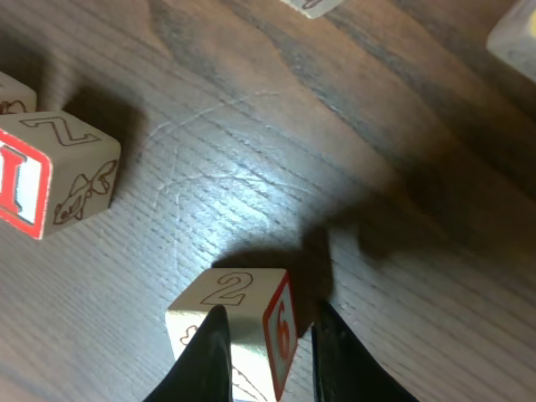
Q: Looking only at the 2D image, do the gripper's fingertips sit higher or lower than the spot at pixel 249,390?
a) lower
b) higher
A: b)
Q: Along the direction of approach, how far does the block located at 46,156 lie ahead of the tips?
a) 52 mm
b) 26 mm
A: b)
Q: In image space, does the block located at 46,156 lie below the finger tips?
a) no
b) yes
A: a)
